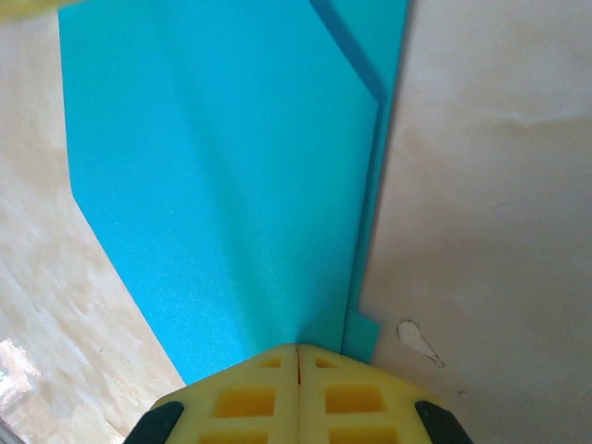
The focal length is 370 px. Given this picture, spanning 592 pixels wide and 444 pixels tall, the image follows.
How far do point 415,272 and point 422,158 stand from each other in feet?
0.074

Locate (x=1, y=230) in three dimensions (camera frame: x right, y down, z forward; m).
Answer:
(-0.129, 0.002, 0.157)

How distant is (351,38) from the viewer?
64 mm

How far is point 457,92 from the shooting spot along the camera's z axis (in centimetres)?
6.1

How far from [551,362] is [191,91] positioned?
93 mm

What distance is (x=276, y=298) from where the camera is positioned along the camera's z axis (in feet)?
0.295

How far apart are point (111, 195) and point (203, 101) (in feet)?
0.161

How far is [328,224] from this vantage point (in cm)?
7.7

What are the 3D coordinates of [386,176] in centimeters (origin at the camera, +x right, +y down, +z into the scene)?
(1.7, -1.0, 7.0)

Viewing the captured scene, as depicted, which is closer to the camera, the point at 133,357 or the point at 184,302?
the point at 184,302

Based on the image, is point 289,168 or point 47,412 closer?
point 289,168

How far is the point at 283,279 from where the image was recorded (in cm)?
8.7

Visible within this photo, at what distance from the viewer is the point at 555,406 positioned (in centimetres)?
6.7

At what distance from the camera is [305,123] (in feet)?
0.239

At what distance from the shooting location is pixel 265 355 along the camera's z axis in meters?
0.082

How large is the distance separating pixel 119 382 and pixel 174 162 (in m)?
0.099

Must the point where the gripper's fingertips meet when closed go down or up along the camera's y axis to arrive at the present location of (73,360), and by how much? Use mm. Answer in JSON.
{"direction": "down", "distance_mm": 23}

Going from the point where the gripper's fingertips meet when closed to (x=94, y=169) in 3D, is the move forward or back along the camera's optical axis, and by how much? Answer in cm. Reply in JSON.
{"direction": "forward", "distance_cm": 1.9}

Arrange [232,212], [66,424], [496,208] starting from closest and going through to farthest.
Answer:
1. [496,208]
2. [232,212]
3. [66,424]

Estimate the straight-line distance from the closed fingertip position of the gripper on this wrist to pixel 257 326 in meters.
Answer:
0.014

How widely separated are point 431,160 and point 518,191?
15 millimetres

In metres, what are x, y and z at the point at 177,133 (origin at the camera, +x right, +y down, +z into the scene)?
(-0.030, -0.023, 0.091)

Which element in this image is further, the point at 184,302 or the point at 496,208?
the point at 184,302

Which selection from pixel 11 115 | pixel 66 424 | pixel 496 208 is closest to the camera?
pixel 496 208

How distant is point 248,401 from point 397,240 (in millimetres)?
44

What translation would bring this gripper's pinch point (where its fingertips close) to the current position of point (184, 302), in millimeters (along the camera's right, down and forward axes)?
(-34, -12, 16)

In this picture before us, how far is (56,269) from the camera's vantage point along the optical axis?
0.468 feet
